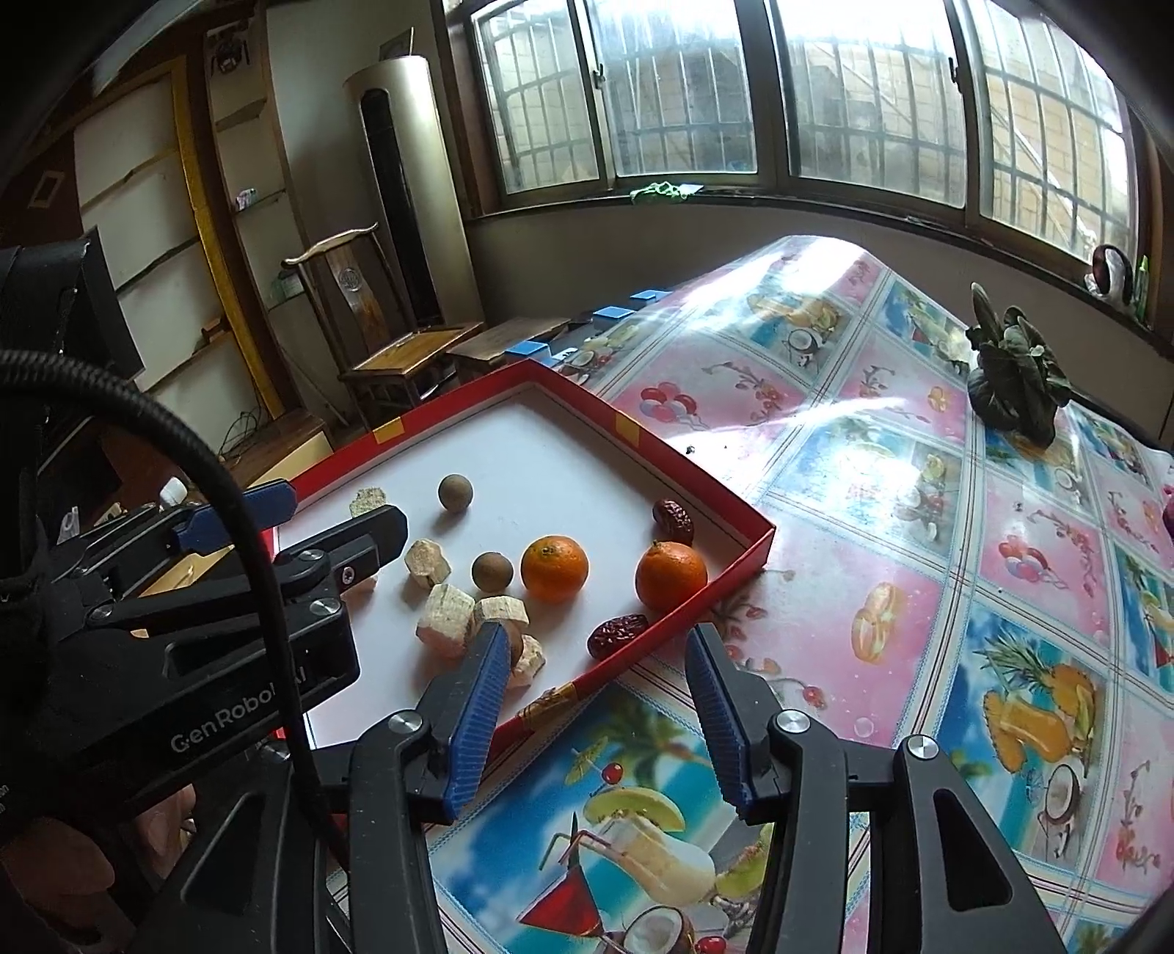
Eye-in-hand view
Of the orange at (x=556, y=568) and the red-rimmed tray at (x=552, y=459), the camera is farther from the red-rimmed tray.
To fit around the orange at (x=556, y=568), the fingers should spread three centimetres.
A straight line from the brown round fruit at (x=491, y=568) to the orange at (x=556, y=568) would be four centimetres long.
The camera's distance to the brown round fruit at (x=491, y=568) comes out to twenty-three centimetres.
